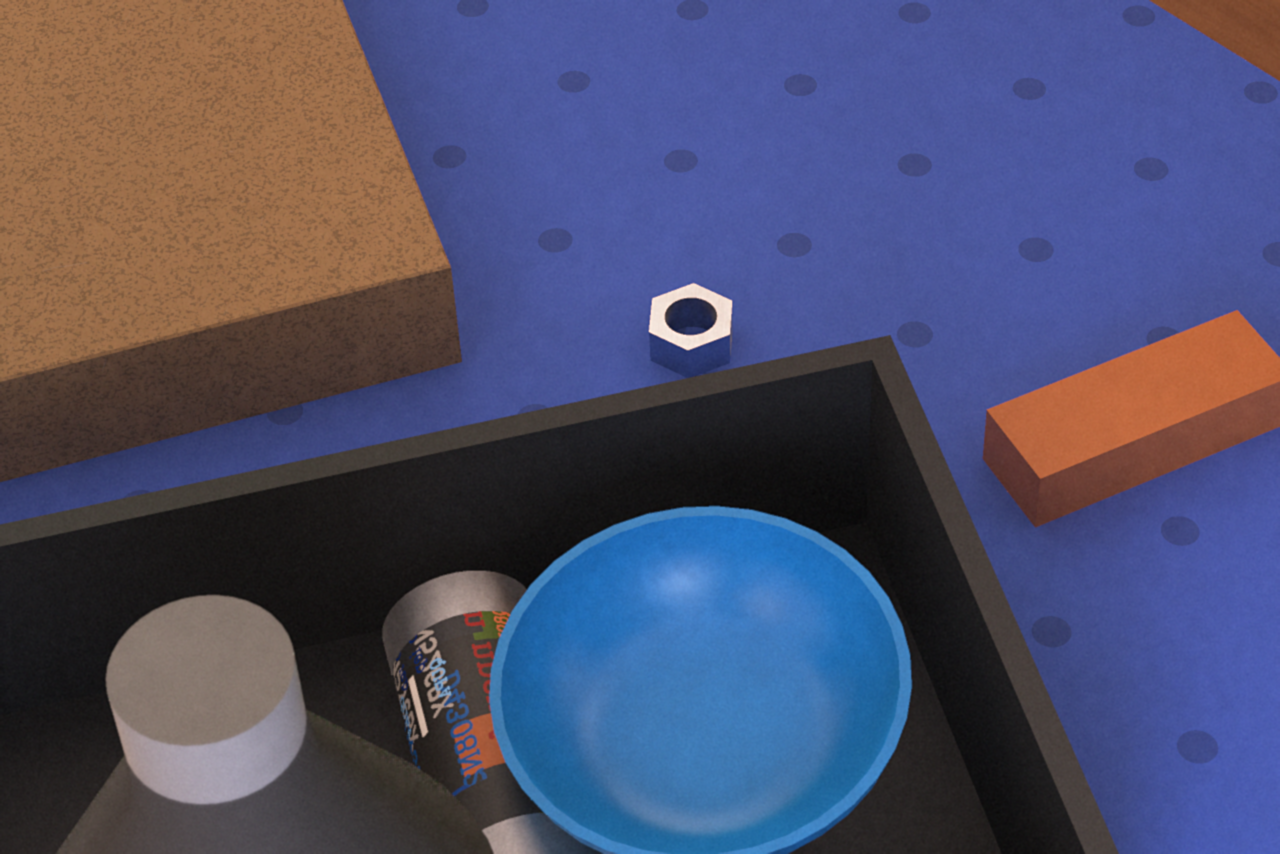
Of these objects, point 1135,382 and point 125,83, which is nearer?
point 1135,382

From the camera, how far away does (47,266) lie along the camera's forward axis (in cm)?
90.5

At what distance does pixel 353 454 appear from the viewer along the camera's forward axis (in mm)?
807

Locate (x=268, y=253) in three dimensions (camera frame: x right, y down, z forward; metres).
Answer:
(-0.116, -0.054, 0.905)

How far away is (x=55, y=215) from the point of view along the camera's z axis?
92.0 centimetres

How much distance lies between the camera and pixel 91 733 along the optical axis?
0.835 m

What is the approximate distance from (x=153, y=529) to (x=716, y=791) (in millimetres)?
172

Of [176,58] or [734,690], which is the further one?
[176,58]

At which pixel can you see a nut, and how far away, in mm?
(691, 313), 935 mm

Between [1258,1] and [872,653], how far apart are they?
0.476m

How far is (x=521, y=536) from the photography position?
0.842 metres

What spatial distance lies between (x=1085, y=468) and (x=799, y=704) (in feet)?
0.452

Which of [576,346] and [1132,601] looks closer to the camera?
[1132,601]

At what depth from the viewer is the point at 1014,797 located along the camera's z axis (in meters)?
0.770

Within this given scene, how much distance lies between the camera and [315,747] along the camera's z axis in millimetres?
479

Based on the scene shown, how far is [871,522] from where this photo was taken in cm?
87.1

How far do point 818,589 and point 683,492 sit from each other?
7.2 cm

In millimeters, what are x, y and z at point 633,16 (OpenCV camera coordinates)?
(-2, -148, 1044)
